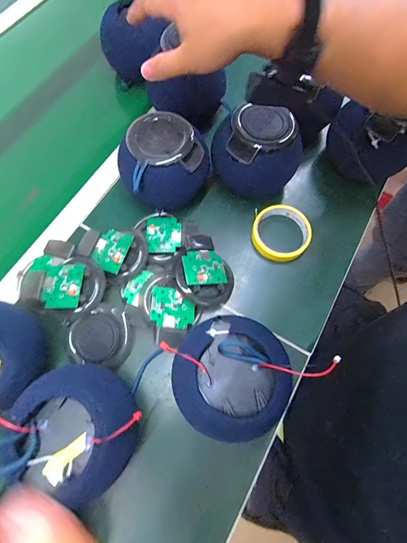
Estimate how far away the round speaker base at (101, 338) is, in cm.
38.9
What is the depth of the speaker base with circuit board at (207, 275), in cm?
42.7
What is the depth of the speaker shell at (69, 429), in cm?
31.2
